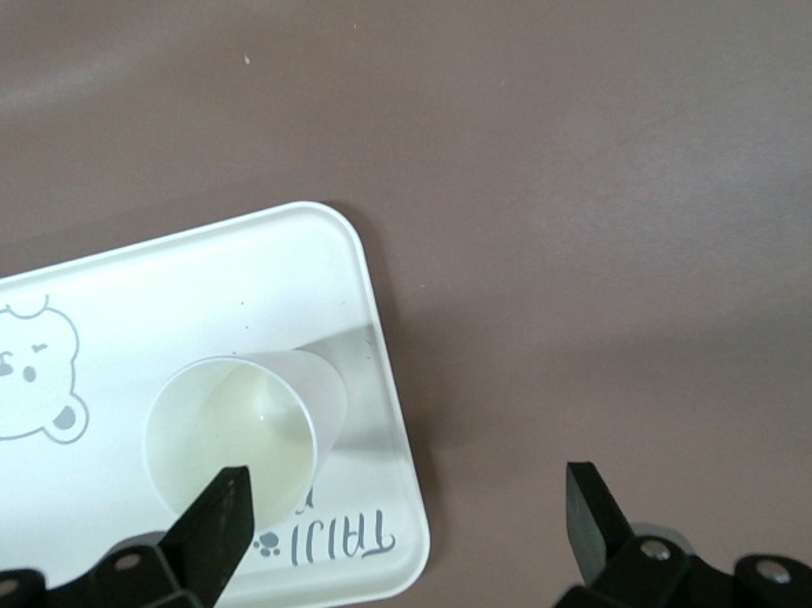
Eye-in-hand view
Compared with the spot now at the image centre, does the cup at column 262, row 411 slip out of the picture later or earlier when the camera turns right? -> earlier
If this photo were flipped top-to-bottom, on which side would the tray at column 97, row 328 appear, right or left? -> left
